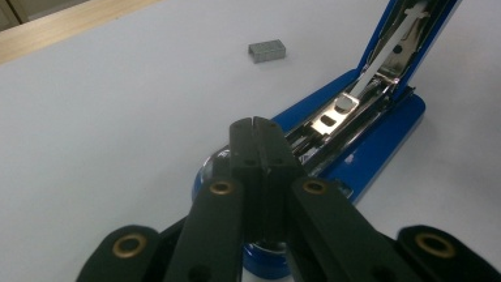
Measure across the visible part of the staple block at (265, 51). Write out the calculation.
Actual span ≈ 2.5 cm
Edges: (250, 54), (285, 48)
Apparent span = sqrt((285 - 250)^2 + (54 - 48)^2) = 36 px
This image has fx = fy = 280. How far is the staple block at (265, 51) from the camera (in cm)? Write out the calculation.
Depth = focal length * actual span / apparent span = 280 * 2.5 / 36 = 19.4 cm
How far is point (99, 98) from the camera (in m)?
0.178
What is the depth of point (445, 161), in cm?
14.4
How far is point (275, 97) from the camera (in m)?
0.178
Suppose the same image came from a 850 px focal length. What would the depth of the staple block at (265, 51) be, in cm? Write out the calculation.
Depth = focal length * actual span / apparent span = 850 * 2.5 / 36 = 59.0 cm
